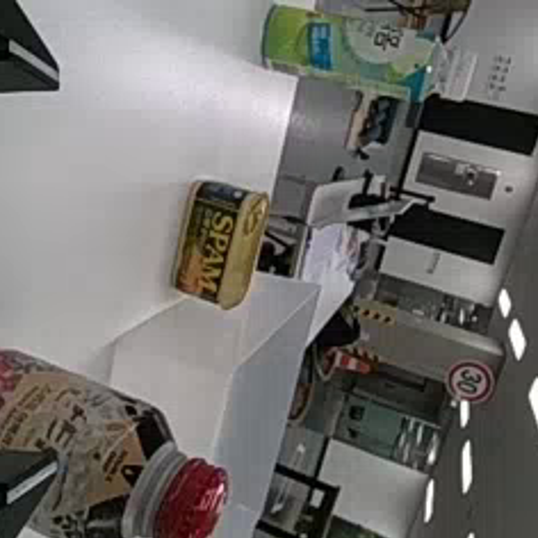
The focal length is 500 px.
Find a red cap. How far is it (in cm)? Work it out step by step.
Location: (190, 509)
Edge pixels: (164, 496), (217, 516)
Span in pixels = sqrt((217 - 164)**2 + (516 - 496)**2) = 57 px
True span ~ 2.5 cm
Distance = focal length * true span / span in pixels = 500 * 2.5 / 57 = 21.9 cm
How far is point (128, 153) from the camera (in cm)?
30.2
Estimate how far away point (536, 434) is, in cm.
543.5
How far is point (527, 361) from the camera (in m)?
6.713
